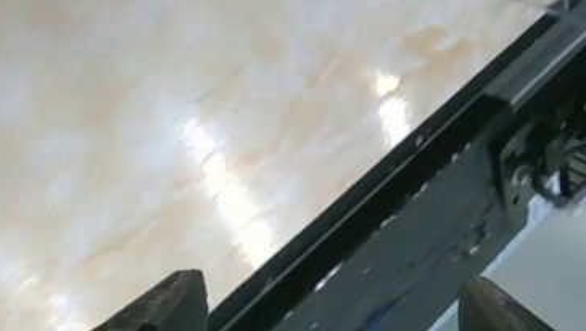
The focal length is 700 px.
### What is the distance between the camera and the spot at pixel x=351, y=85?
approx. 11.5 in

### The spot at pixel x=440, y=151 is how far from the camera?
approx. 14.5 in

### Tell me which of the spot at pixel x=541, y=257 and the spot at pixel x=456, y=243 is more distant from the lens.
the spot at pixel x=541, y=257

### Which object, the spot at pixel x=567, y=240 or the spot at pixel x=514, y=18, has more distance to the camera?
the spot at pixel x=567, y=240

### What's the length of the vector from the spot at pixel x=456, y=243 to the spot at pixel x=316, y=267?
approx. 4.3 in

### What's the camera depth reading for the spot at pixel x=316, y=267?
approx. 13.3 in

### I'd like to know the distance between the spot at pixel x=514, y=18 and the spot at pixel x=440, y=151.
approx. 3.1 in

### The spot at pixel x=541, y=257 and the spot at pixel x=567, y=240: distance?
approx. 1.5 in

